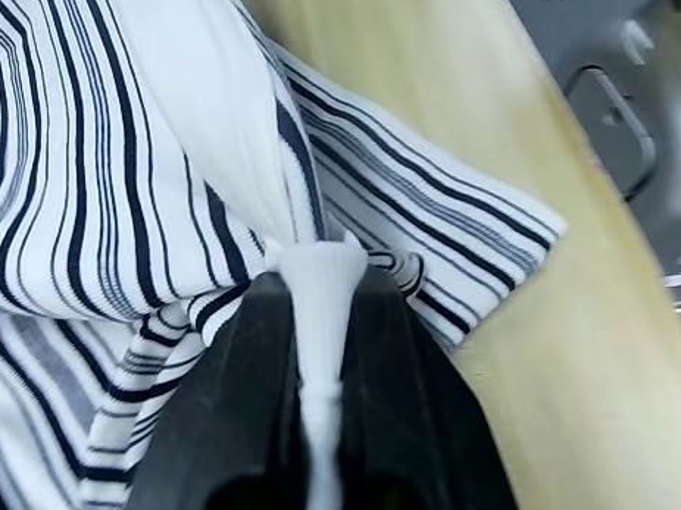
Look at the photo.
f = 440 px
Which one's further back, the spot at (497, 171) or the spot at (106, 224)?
The spot at (497, 171)

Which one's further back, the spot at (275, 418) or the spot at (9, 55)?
The spot at (9, 55)

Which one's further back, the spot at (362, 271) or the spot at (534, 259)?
The spot at (534, 259)

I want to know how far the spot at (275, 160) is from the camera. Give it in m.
0.092 m

